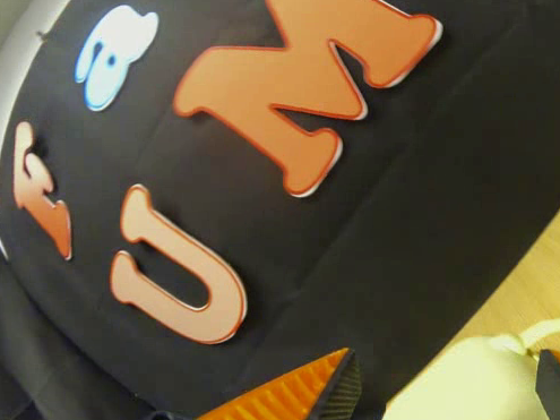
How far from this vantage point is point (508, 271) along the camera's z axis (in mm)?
564

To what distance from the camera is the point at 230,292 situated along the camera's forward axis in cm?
66.1

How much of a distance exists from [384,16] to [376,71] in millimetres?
106

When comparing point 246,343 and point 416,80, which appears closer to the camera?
point 416,80

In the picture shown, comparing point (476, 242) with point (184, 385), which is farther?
point (184, 385)

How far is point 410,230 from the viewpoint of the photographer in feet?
1.892

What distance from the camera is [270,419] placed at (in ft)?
0.319

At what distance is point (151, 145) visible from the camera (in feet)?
2.134

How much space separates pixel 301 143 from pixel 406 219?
0.737 feet

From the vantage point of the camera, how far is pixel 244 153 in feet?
1.962

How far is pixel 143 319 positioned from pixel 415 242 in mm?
619

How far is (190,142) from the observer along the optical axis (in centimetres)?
62.4

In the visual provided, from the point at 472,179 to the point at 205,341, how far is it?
24.93 inches

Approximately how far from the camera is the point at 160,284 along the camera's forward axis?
716 mm

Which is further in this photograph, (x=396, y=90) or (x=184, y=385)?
(x=184, y=385)

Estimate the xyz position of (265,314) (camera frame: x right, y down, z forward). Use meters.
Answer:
(-0.040, 0.219, 0.673)

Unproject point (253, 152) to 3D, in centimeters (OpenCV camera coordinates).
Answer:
(-4.7, -10.4, 59.4)

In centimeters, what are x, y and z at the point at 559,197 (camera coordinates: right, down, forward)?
(47.6, -2.6, 48.7)

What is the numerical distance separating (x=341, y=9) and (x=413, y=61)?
6.21 inches

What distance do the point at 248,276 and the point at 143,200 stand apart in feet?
0.852

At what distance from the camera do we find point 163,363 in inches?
30.18
